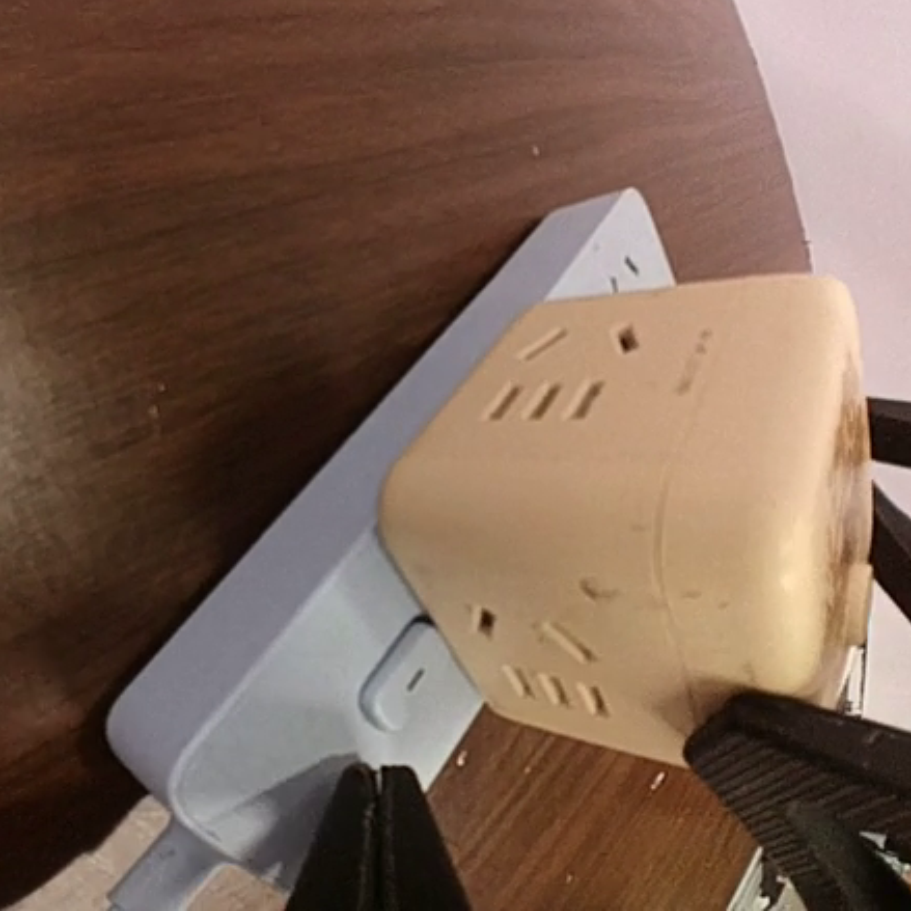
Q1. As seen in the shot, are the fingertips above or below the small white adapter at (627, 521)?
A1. The fingertips appear below the small white adapter at (627, 521) in the shot.

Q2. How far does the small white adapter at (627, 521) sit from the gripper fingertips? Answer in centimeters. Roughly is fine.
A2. 6cm away.

